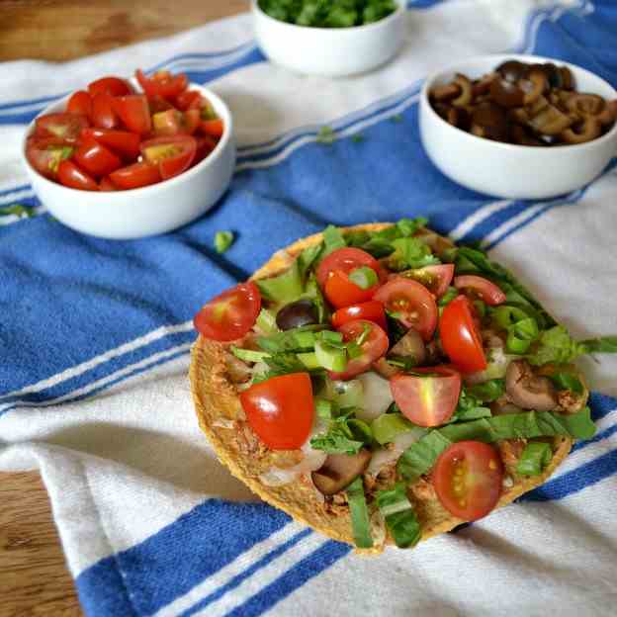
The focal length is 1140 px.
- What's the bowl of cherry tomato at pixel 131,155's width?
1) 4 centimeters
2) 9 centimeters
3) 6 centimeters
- 2
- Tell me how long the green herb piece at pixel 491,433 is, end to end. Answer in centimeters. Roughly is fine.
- 6 centimeters
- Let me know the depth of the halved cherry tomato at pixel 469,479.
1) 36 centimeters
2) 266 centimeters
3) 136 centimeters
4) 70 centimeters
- 1
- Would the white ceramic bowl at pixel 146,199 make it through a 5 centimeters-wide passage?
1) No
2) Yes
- 1
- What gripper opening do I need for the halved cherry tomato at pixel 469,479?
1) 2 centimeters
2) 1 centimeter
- 1
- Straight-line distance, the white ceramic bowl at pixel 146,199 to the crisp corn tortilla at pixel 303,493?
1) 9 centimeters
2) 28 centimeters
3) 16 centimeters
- 3
